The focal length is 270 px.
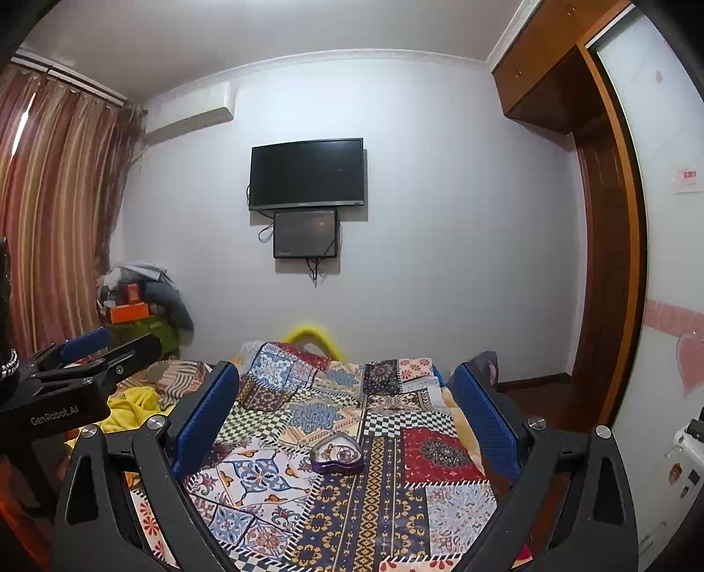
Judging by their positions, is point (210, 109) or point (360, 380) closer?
point (360, 380)

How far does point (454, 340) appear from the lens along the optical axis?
5.477ft

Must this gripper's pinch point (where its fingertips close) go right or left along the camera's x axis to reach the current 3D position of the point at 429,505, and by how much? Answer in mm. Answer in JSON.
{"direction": "right", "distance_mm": 134}

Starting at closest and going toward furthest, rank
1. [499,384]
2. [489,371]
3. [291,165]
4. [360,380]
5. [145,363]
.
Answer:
[145,363] → [360,380] → [489,371] → [291,165] → [499,384]

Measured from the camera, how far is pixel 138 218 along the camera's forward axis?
1.754 m

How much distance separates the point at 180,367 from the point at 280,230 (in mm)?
980

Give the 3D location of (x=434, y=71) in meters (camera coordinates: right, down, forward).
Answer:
(0.684, -1.632, 1.441)

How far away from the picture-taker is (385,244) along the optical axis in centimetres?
163.4

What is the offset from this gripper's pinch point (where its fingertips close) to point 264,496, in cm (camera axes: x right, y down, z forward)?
(-12.9, 29.6, 20.5)

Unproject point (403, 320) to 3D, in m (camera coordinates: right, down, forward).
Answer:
(0.380, 0.185, 1.680)

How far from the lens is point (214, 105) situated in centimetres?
147.4

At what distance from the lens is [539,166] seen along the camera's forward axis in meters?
1.459

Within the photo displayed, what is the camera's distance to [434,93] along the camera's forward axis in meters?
1.471

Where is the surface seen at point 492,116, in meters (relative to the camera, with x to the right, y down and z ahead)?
(1.087, -1.270, 1.449)

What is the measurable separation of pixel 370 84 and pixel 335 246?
1.220 meters

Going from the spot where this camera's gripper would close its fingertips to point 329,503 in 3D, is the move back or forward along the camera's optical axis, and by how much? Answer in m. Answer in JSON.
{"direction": "forward", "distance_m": 0.214}

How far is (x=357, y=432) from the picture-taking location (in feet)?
1.791

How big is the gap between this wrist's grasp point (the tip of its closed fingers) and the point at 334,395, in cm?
75.8

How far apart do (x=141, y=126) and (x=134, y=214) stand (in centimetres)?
87.5

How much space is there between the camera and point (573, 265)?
1.517 metres

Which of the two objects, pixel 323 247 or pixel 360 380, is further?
pixel 323 247

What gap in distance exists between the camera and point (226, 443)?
1.665 ft

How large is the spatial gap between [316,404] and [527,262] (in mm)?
1690

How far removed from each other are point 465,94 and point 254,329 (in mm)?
2285

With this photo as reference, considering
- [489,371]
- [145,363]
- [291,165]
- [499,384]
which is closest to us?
[145,363]

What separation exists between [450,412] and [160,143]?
265.6 centimetres

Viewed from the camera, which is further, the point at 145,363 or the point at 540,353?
the point at 540,353
